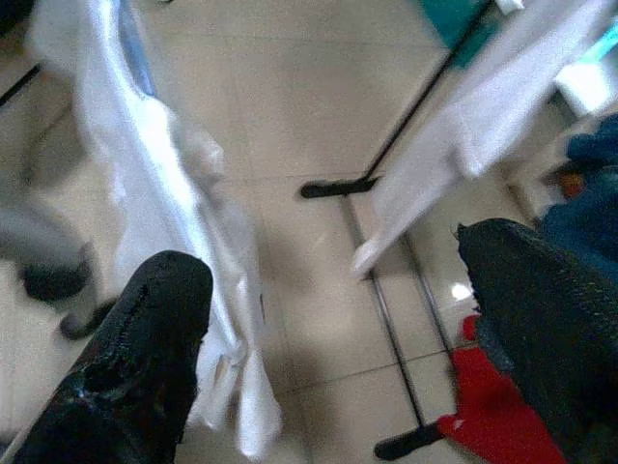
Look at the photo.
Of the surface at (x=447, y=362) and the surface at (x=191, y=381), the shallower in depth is the surface at (x=191, y=381).
